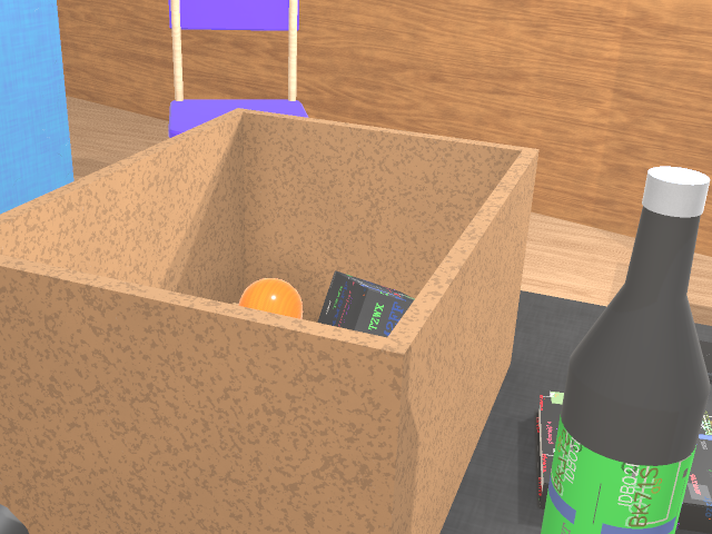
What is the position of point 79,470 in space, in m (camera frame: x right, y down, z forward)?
(-0.172, 0.126, 0.534)

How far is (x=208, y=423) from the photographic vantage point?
1.578 ft

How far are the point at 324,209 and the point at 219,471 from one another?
39.9 centimetres

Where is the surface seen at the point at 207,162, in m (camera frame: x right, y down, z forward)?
(-0.137, -0.096, 0.790)

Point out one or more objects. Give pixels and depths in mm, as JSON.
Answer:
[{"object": "bottle", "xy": [636, 383], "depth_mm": 448}]

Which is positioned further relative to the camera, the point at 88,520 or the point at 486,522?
the point at 486,522

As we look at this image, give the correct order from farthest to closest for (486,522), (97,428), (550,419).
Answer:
(550,419), (486,522), (97,428)

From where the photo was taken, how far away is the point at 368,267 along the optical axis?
2.803 ft

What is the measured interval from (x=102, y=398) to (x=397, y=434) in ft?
0.598

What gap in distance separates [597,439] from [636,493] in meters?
0.037

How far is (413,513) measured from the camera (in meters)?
0.515

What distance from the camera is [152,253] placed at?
28.69 inches

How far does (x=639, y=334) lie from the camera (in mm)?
448

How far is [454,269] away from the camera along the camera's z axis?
0.514 metres

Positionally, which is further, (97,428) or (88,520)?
(88,520)

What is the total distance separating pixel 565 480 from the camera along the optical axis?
0.493 metres

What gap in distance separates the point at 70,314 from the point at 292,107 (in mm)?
2432

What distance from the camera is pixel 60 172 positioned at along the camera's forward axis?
116.8cm
